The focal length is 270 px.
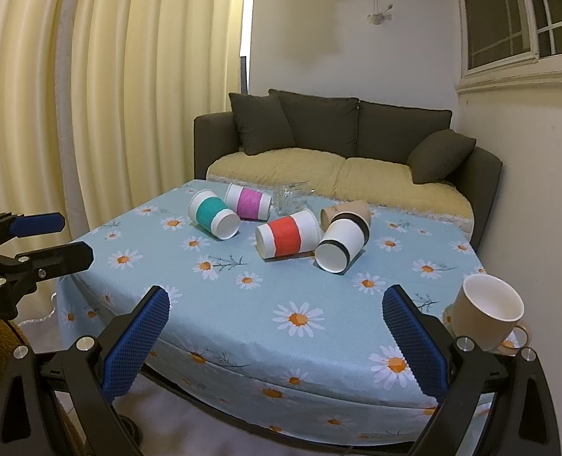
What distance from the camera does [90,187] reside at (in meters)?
0.836

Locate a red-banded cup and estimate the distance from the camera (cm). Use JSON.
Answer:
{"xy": [288, 233], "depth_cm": 41.2}

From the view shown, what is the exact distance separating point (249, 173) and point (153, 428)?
3.166 ft

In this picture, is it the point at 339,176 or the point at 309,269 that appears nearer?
the point at 309,269

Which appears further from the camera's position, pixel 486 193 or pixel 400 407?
pixel 486 193

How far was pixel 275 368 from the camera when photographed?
265 millimetres

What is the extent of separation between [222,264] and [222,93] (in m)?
1.522

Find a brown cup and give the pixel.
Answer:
[353,206]

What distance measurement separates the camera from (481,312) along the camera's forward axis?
0.730ft

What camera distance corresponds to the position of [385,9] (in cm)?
108.1

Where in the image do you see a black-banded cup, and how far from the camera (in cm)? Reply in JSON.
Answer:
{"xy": [341, 245], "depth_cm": 38.4}

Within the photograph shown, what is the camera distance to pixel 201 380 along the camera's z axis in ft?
1.123

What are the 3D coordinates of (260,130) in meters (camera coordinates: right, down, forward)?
(-0.097, -0.467, 1.218)

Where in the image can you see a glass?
[292, 194]

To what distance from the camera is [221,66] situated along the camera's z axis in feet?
4.701

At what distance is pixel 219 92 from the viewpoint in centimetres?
152.3

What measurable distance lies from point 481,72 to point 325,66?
92.9cm

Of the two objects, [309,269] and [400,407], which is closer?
[400,407]

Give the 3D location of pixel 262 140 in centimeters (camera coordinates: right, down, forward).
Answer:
(-8.9, -42.0, 123.2)

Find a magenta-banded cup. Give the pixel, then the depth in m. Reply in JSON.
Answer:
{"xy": [249, 202], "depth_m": 0.533}

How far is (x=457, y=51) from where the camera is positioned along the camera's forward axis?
1.055 metres

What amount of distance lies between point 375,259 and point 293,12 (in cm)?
166.8

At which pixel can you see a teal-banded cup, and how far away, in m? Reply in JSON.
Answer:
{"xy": [214, 215], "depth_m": 0.463}
